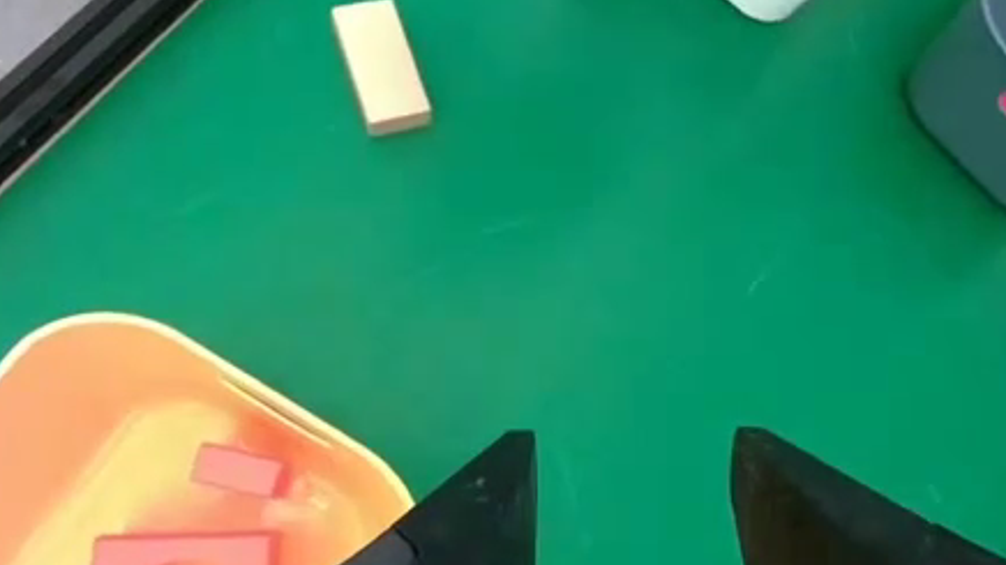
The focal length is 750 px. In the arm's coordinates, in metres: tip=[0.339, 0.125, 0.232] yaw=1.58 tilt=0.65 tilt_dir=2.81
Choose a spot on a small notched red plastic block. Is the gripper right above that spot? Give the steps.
Small notched red plastic block: at (236, 469)
Where the gripper would land: (453, 511)
Error right in the picture ≈ -0.086 m
Error up in the picture ≈ 0.013 m
Picture right, in the arm's axes = (cos(yaw), sin(yaw)) = (cos(1.58), sin(1.58)) = (-0.009, 1.000)
Picture up, in the arm's axes = (-sin(yaw), cos(yaw)) = (-1.000, -0.009)
Move = error right * picture right + error up * picture up = -0.086 * (-0.009, 1.000) + 0.013 * (-1.000, -0.009) = (-0.012, -0.086) m
Goal = tip + move = (0.339, 0.125) + (-0.012, -0.086) = (0.327, 0.039) m
Distance to move = sqrt((-0.012)^2 + (-0.086)^2) = 0.087 m
Lined up (within 0.02 m)? 0.087 >= 0.02, so no
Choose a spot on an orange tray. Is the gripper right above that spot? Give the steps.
Orange tray: at (56, 473)
Where the gripper would land: (453, 511)
Error right in the picture ≈ -0.151 m
Error up in the picture ≈ 0.010 m
Picture right, in the arm's axes = (cos(yaw), sin(yaw)) = (cos(1.58), sin(1.58)) = (-0.009, 1.000)
Picture up, in the arm's axes = (-sin(yaw), cos(yaw)) = (-1.000, -0.009)
Move = error right * picture right + error up * picture up = -0.151 * (-0.009, 1.000) + 0.010 * (-1.000, -0.009) = (-0.009, -0.151) m
Goal = tip + move = (0.339, 0.125) + (-0.009, -0.151) = (0.330, -0.026) m
Distance to move = sqrt((-0.009)^2 + (-0.151)^2) = 0.151 m
Lined up (within 0.02 m)? 0.151 >= 0.02, so no
